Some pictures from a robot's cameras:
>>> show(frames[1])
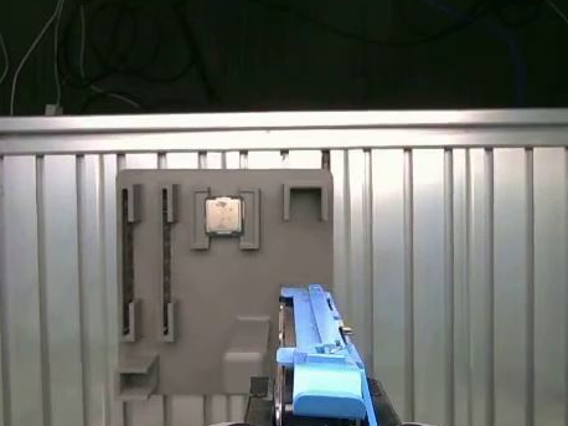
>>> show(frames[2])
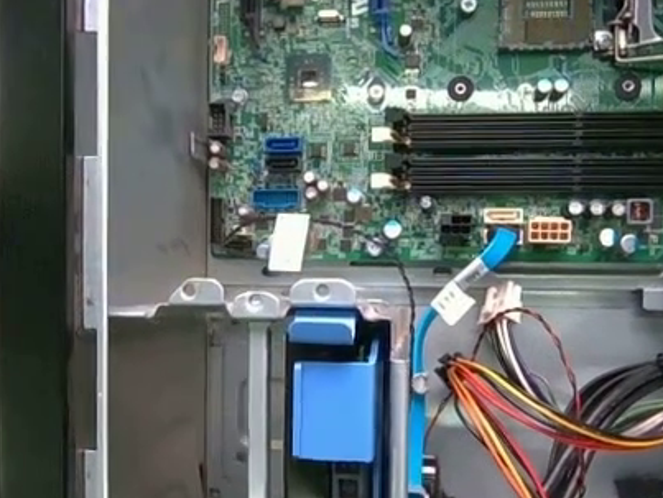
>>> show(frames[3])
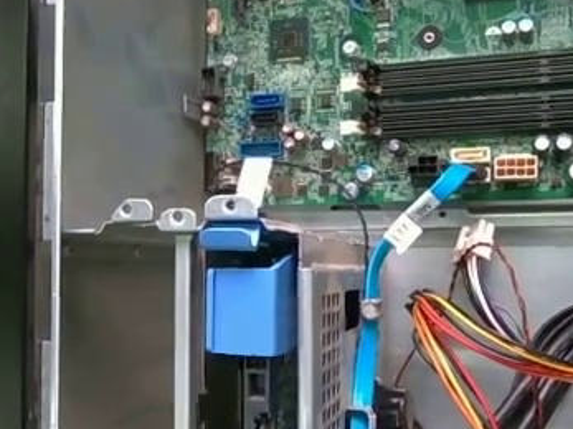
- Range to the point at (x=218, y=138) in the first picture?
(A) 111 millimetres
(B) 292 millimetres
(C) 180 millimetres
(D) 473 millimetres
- D
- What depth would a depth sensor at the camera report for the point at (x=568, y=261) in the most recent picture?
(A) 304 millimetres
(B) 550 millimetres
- A
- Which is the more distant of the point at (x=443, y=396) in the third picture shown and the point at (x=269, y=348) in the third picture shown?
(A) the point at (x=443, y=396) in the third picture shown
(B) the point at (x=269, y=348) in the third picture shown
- A
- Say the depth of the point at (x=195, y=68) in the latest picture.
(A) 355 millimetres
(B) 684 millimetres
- A
